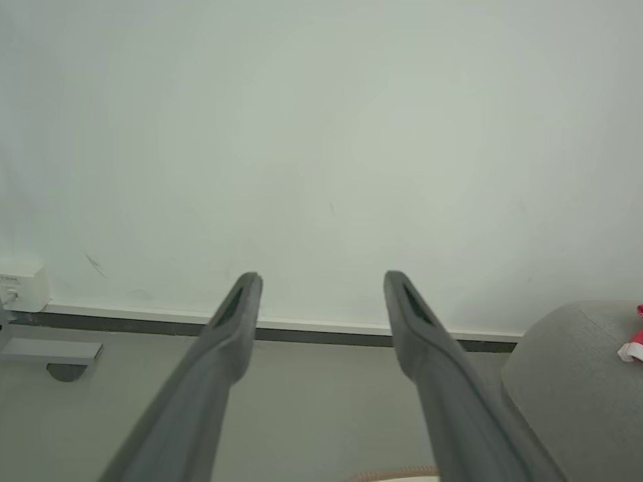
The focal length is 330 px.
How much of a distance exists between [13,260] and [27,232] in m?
0.080

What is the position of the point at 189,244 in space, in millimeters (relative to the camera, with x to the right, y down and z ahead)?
(-279, 7, 683)

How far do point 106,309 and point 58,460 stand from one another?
1.028ft

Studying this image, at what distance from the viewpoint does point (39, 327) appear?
691 millimetres

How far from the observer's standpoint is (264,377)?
720 millimetres

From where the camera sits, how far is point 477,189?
711 millimetres

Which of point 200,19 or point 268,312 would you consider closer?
point 200,19

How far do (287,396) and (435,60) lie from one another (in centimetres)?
71.8

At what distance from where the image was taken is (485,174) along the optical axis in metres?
0.698

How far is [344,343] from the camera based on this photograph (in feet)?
2.808

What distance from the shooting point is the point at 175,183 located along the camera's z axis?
625 mm

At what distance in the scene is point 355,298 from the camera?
80.1cm

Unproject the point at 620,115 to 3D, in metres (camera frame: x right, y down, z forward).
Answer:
(0.622, -0.262, 0.674)

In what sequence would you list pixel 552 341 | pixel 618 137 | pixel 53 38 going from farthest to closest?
pixel 618 137 > pixel 552 341 > pixel 53 38

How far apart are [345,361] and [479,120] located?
0.614 metres

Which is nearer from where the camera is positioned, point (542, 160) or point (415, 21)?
point (415, 21)

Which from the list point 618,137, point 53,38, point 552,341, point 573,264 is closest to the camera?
point 53,38

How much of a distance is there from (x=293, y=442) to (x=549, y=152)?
787 mm

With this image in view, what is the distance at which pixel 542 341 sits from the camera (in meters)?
0.604

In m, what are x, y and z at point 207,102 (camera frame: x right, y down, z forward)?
(-0.198, -0.242, 0.573)

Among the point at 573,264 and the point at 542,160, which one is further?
the point at 573,264

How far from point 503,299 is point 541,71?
1.764 feet

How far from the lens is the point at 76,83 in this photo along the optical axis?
20.95 inches
